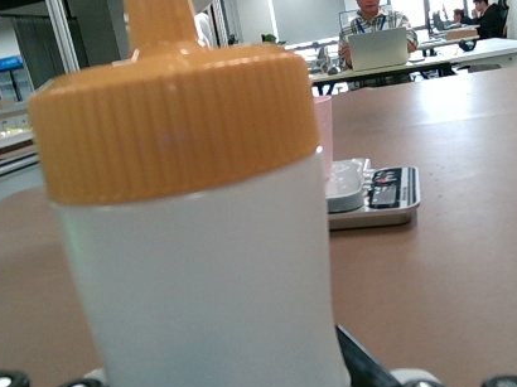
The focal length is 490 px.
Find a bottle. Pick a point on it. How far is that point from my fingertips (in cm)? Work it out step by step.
Where the fingertips would meet: pixel (276, 341), depth ≈ 16.4 cm
Bottle: pixel (180, 158), depth ≈ 7.2 cm
Forward = object depth - fingertip depth = 7.2 - 16.4 = -9.2 cm
Right of the fingertips ≈ -0.8 cm
Down from the fingertips ≈ -6.1 cm
Distance = sqrt(forward^2 + right^2 + down^2) = sqrt((-9.2)^2 + (-0.8)^2 + (-6.1)^2) = 11.1 cm
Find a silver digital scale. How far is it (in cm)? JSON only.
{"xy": [365, 196], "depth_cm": 48.9}
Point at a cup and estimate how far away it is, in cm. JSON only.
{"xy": [325, 103], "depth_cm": 48.2}
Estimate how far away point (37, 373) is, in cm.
31.4
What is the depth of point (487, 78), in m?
1.464
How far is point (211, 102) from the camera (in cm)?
7.2
